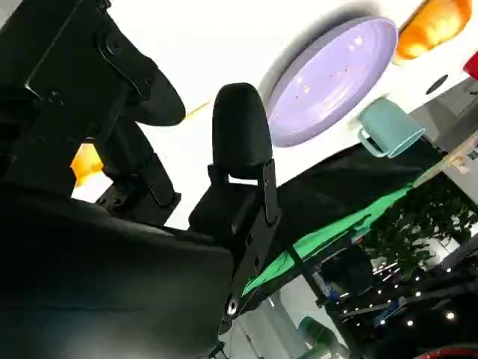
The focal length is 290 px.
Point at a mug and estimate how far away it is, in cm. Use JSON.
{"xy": [393, 130], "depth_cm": 52.2}
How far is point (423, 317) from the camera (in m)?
4.396
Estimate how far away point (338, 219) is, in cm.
96.5
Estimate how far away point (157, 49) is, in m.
0.212
